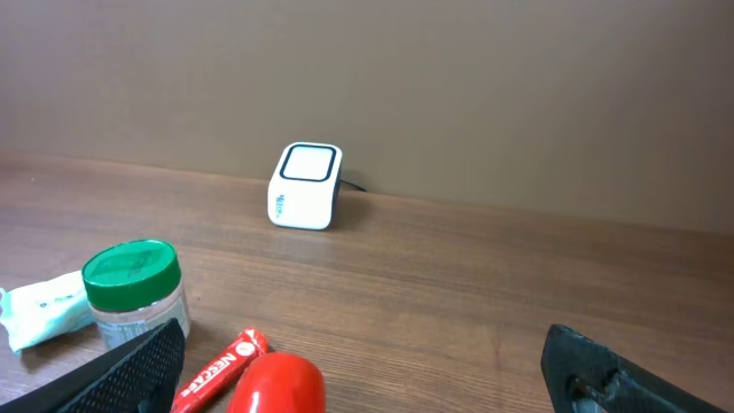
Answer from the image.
Input: After turning this image 90 degrees to the left, is the pale green packet at (x=47, y=310) in the bottom or top half?
A) bottom
B) top
Output: A)
Input: Is the small green-lidded jar at (x=131, y=274) closer to the image's right edge than to its left edge?
A) yes
B) no
Output: B)
